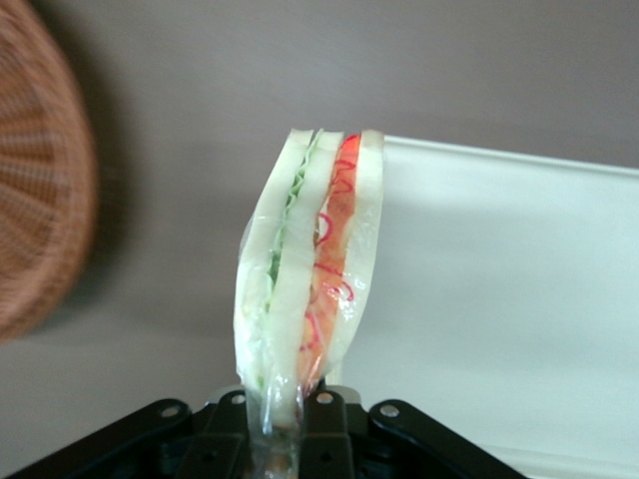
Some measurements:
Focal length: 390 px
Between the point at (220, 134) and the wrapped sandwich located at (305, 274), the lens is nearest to the wrapped sandwich located at (305, 274).
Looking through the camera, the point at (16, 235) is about 292 millimetres away.
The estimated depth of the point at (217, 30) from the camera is 259 millimetres.
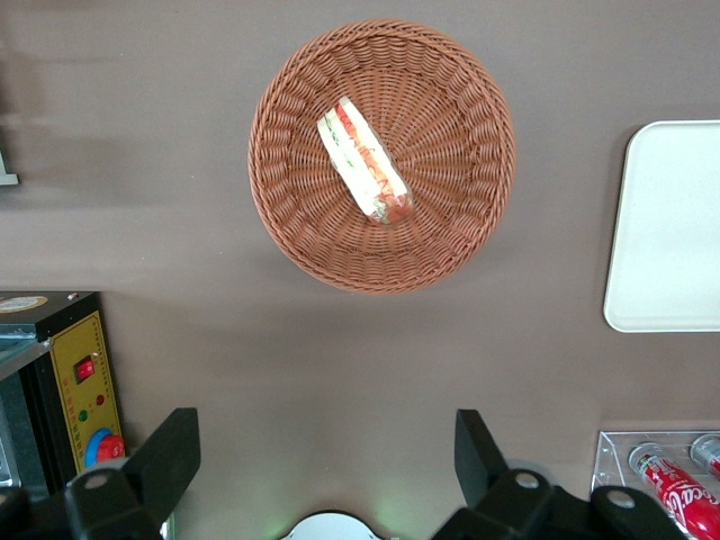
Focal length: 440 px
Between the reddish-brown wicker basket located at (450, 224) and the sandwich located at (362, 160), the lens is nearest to the sandwich.
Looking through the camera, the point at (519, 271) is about 566 millimetres away.
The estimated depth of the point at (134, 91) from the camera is 514 millimetres.
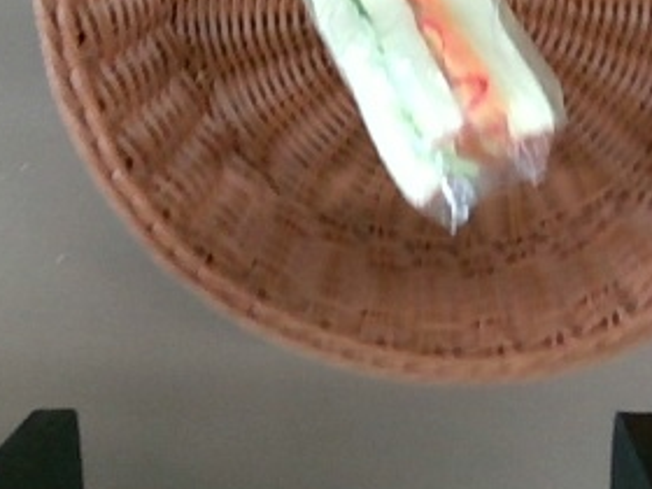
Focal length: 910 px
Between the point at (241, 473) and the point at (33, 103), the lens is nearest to the point at (33, 103).
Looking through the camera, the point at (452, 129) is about 239 millimetres away.
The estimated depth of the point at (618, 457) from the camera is 141 millimetres.
